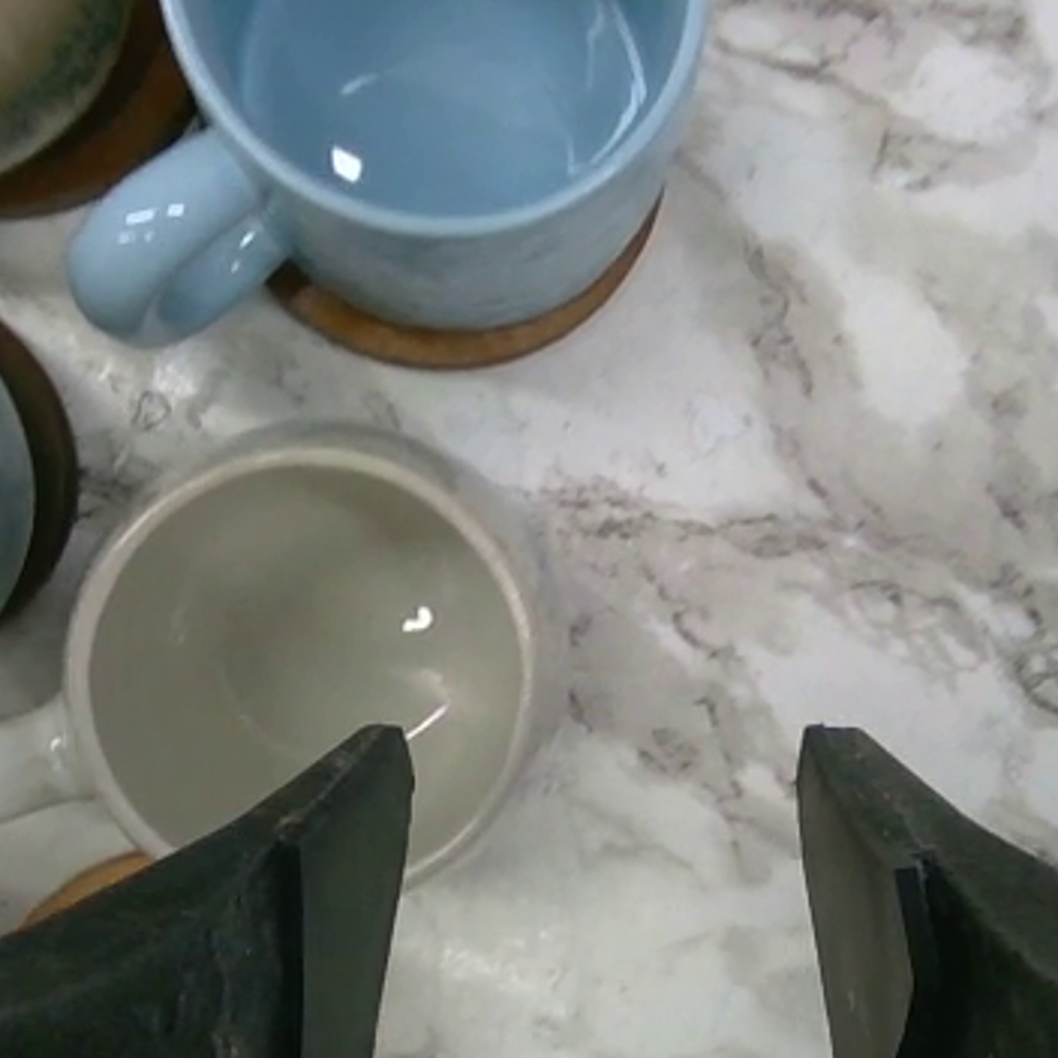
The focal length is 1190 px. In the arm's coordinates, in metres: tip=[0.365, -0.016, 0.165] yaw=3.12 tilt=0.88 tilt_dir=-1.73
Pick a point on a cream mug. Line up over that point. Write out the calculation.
Cream mug: pixel (311, 644)
Going straight down, the gripper lands at: (557, 703)
Offset right in the image: about -0.050 m
Offset up in the image: about 0.007 m
Image right, in the arm's axes = (cos(yaw), sin(yaw)) = (cos(3.12), sin(3.12)) = (-1.000, 0.022)
Image up, in the arm's axes = (-sin(yaw), cos(yaw)) = (-0.022, -1.000)
Move = offset right * image right + offset up * image up = -0.050 * (-1.000, 0.022) + 0.007 * (-0.022, -1.000) = (0.050, -0.008) m
Goal = tip + move = (0.365, -0.016) + (0.050, -0.008) = (0.415, -0.024) m
Distance to move = sqrt(0.050^2 + (-0.008)^2) = 0.051 m
Lined up before moving (within 0.02 m)? 0.051 >= 0.02, so no
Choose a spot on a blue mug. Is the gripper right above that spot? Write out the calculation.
Blue mug: pixel (428, 43)
Going straight down, the gripper lands at: (557, 703)
Offset right in the image: about -0.022 m
Offset up in the image: about 0.148 m
Image right, in the arm's axes = (cos(yaw), sin(yaw)) = (cos(3.12), sin(3.12)) = (-1.000, 0.022)
Image up, in the arm's axes = (-sin(yaw), cos(yaw)) = (-0.022, -1.000)
Move = offset right * image right + offset up * image up = -0.022 * (-1.000, 0.022) + 0.148 * (-0.022, -1.000) = (0.019, -0.148) m
Goal = tip + move = (0.365, -0.016) + (0.019, -0.148) = (0.384, -0.164) m
Distance to move = sqrt(0.019^2 + (-0.148)^2) = 0.149 m
Lined up (within 0.02 m)? 0.149 >= 0.02, so no
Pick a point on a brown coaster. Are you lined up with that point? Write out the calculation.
Brown coaster: pixel (482, 344)
Going straight down, the gripper lands at: (557, 703)
Offset right in the image: about -0.010 m
Offset up in the image: about 0.079 m
Image right, in the arm's axes = (cos(yaw), sin(yaw)) = (cos(3.12), sin(3.12)) = (-1.000, 0.022)
Image up, in the arm's axes = (-sin(yaw), cos(yaw)) = (-0.022, -1.000)
Move = offset right * image right + offset up * image up = -0.010 * (-1.000, 0.022) + 0.079 * (-0.022, -1.000) = (0.008, -0.079) m
Goal = tip + move = (0.365, -0.016) + (0.008, -0.079) = (0.373, -0.095) m
Distance to move = sqrt(0.008^2 + (-0.079)^2) = 0.079 m
Lined up (within 0.02 m)? 0.079 >= 0.02, so no
